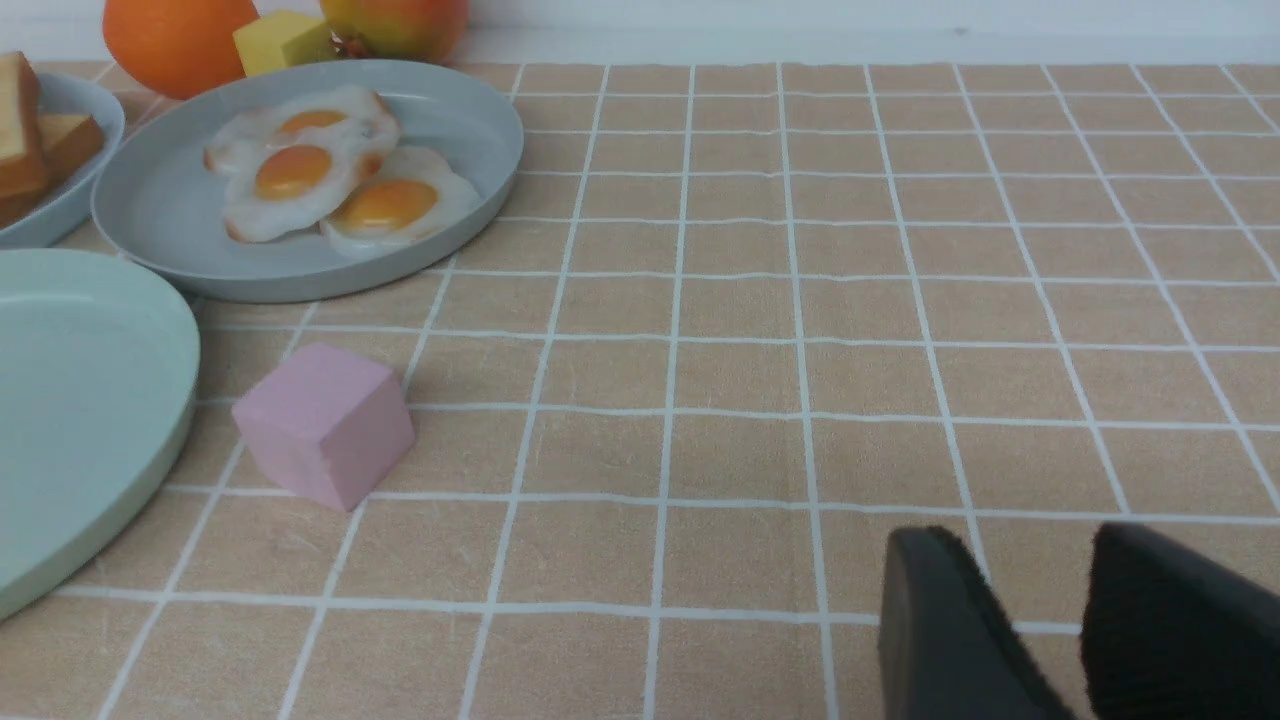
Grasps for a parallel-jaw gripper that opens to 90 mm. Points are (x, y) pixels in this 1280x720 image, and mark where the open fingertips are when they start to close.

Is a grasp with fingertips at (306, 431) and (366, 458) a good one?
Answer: No

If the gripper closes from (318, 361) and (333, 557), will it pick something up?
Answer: Yes

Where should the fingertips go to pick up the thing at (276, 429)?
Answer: [[236, 457], [383, 493]]

